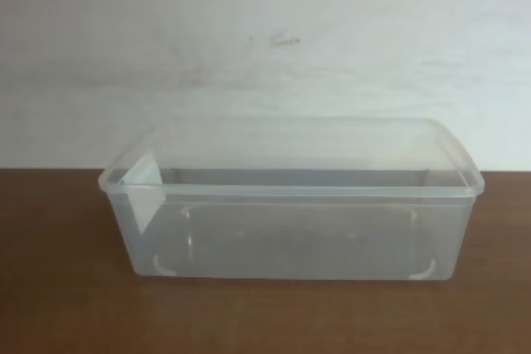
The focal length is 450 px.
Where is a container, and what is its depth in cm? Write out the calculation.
Position in the image: (254, 198)
Endpoints: (110, 198), (475, 198)
Apparent size = 475 - 110 = 365 px
Actual size ~ 29.0 cm
Depth = focal length * actual size / apparent size = 450 * 29.0 / 365 = 35.8 cm
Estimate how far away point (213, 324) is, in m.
0.361
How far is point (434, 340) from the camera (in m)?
0.345
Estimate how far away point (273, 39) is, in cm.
55.0
